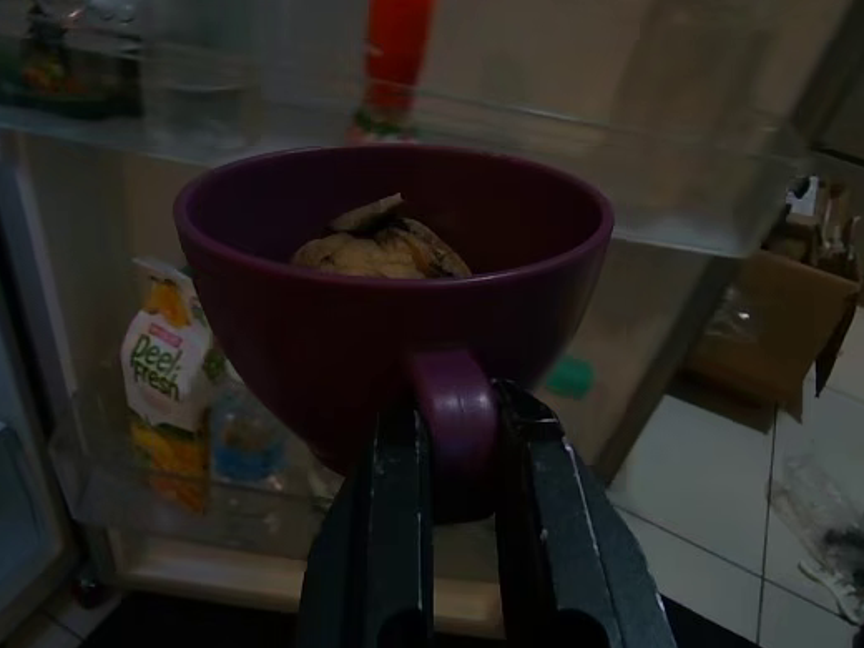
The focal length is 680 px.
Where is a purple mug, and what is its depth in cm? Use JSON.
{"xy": [326, 348], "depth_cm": 10.9}
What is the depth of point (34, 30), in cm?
29.0
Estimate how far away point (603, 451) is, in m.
0.502
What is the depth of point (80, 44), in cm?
29.3
